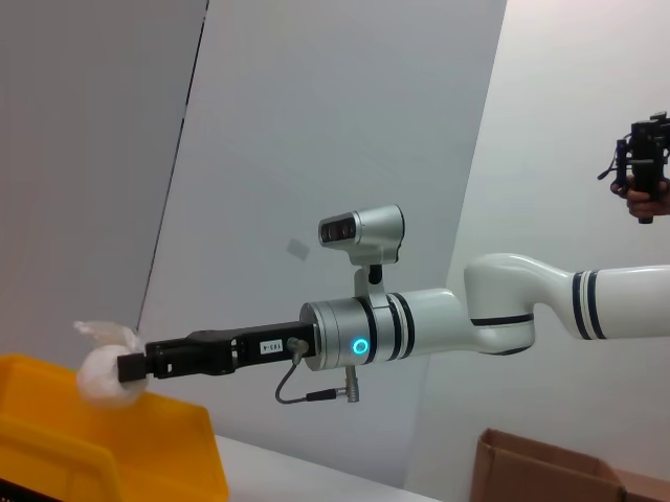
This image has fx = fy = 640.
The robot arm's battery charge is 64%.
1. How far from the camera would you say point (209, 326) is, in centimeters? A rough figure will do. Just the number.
90
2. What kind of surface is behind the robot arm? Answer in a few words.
plain pale wall panels
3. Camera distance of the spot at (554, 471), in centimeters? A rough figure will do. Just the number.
275
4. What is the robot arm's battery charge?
64%
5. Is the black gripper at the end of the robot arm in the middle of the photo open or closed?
It looks closed.
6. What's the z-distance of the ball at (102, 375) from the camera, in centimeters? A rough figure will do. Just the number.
49
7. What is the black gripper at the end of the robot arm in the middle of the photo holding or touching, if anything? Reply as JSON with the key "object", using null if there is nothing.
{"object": "round white bundle"}
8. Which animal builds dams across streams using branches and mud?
Beavers build dams across streams using branches and mud.
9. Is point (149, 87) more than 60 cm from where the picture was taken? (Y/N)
Y.
